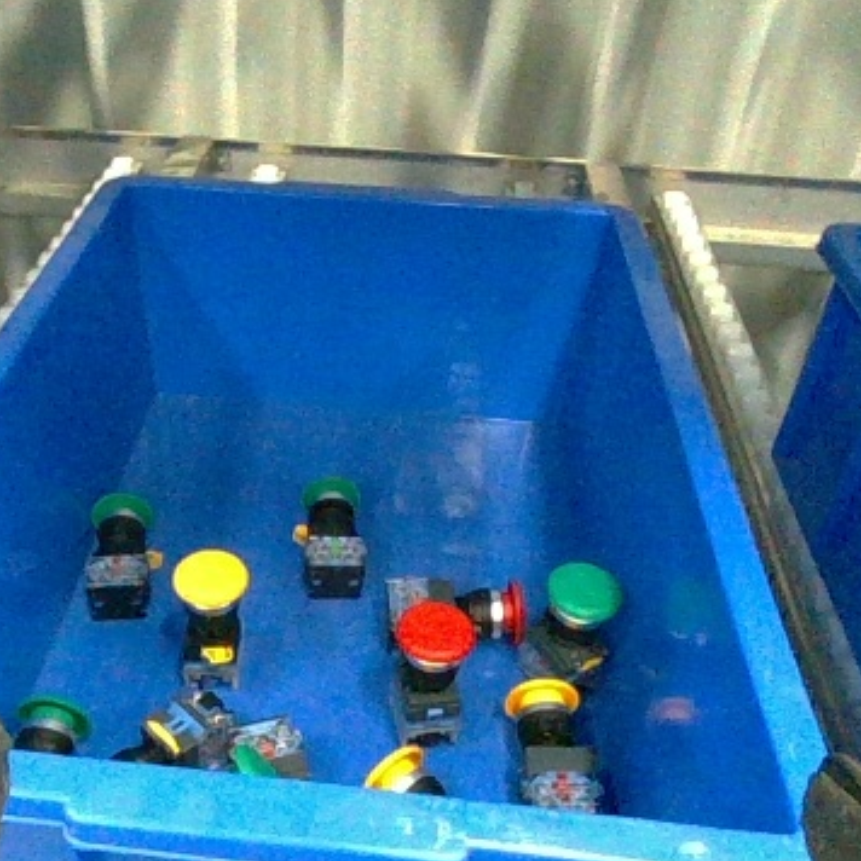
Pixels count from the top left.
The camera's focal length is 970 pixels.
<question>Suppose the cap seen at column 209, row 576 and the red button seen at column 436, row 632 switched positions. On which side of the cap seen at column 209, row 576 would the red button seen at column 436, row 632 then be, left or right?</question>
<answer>Left.</answer>
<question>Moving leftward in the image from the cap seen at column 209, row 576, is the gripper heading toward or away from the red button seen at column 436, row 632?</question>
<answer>Away from.</answer>
